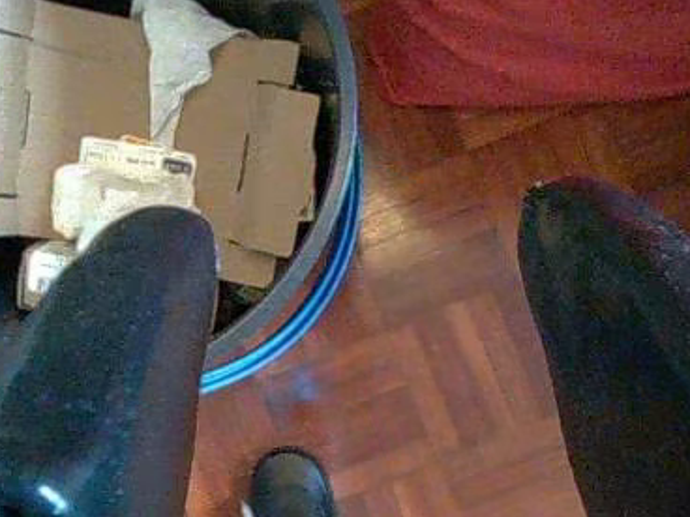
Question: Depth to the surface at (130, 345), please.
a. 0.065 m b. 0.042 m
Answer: a

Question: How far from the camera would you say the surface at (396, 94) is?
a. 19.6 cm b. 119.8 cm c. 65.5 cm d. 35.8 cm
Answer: c

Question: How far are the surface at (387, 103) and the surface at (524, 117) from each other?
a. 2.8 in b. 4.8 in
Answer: b

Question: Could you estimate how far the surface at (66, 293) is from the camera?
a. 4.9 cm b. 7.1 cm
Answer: b

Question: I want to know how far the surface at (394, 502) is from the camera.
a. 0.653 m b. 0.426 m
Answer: a

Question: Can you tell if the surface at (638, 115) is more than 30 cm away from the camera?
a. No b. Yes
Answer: b

